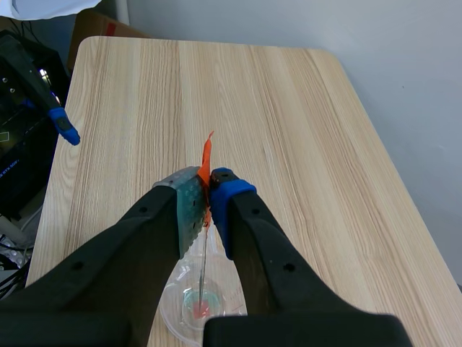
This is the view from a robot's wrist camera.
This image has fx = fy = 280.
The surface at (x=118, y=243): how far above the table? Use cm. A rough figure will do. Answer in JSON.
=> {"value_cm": 32}
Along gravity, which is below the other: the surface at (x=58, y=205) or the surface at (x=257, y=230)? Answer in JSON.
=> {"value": "surface at (x=58, y=205)"}
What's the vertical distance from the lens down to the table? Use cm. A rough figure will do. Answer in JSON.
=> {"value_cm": 40}
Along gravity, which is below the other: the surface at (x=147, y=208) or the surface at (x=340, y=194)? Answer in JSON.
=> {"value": "surface at (x=340, y=194)"}
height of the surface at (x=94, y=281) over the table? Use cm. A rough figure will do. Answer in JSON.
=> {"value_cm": 33}
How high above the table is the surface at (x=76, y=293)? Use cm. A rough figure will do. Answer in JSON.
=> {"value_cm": 33}
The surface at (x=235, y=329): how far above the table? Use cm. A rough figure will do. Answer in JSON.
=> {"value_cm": 35}
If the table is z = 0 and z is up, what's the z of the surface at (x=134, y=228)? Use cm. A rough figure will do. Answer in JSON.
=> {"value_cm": 32}
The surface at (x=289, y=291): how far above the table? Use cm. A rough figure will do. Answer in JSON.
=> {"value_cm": 34}
